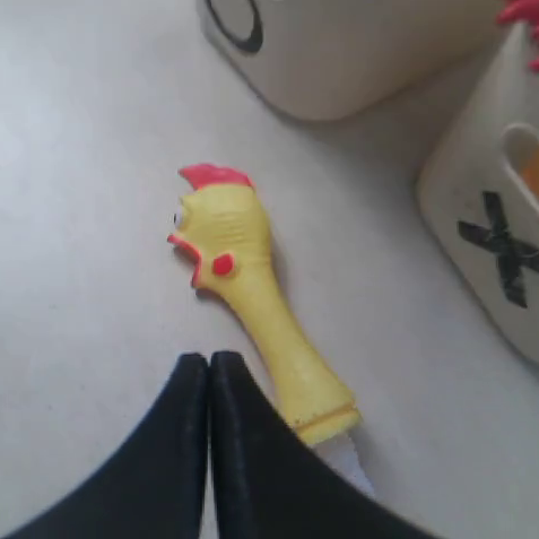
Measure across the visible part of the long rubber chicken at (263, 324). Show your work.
Physical size ~ 16.8 cm
Edge pixels: (189, 167), (318, 441)
Apparent size = sqrt((318 - 189)**2 + (441 - 167)**2) = 303 px
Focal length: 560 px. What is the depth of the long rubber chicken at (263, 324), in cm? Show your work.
Distance from the camera = focal length * physical size / apparent size = 560 * 16.8 / 303 = 31.0 cm
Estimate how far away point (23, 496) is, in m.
0.267
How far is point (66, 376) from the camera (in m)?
0.293
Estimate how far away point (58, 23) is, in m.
0.405
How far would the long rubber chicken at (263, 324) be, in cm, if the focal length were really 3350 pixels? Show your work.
Distance from the camera = focal length * physical size / apparent size = 3350 * 16.8 / 303 = 185.7 cm
